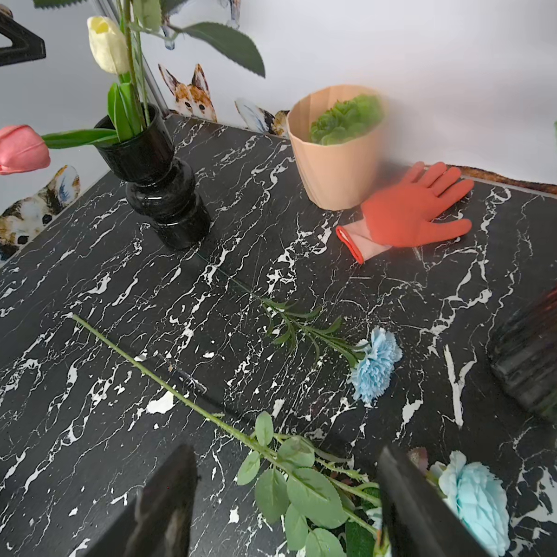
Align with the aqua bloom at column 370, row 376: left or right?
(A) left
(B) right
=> B
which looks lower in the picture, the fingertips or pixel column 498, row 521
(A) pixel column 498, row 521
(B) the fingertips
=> A
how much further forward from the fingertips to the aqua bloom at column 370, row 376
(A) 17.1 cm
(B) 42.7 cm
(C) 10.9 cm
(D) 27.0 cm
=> A
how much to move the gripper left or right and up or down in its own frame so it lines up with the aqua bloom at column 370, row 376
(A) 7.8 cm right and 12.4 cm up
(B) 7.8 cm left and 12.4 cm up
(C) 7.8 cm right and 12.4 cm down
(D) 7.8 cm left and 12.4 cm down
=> C
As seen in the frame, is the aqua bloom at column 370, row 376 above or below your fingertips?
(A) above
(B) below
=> A
